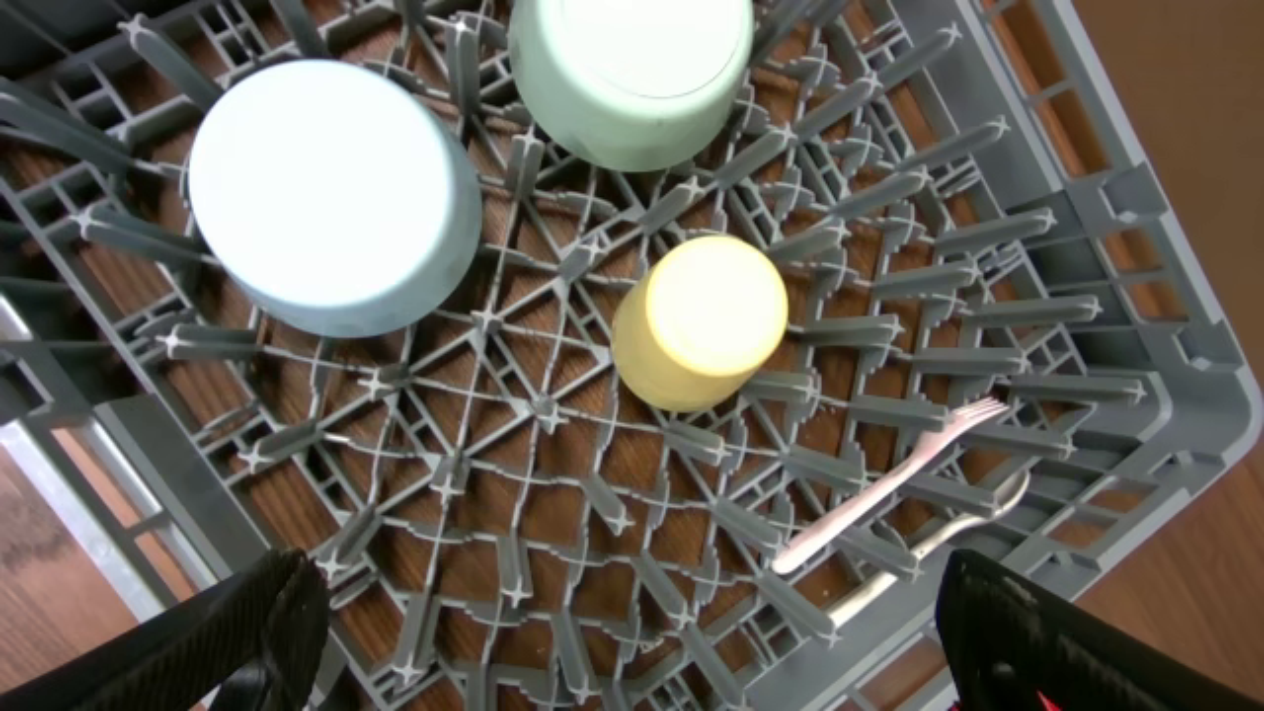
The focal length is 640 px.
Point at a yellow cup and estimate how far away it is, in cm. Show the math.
Location: (700, 318)
Endpoints: (649, 275), (750, 375)
Apparent size = sqrt((750 - 649)**2 + (375 - 275)**2) = 142 px
True size ~ 5.6 cm
Depth = focal length * true size / apparent size = 640 * 5.6 / 142 = 25.2 cm
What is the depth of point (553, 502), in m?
0.360
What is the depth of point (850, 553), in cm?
36.5
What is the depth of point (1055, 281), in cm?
40.7
